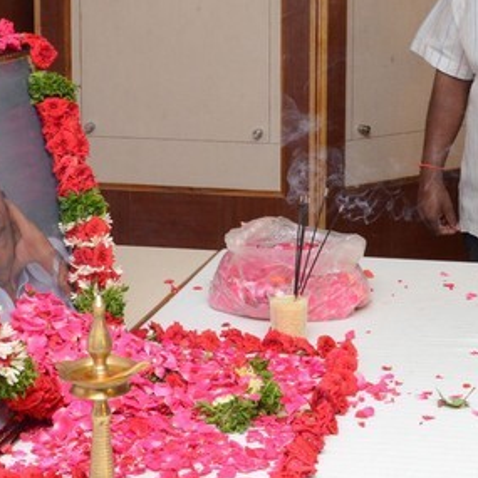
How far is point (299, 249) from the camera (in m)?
2.238
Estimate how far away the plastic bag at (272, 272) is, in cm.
232.2
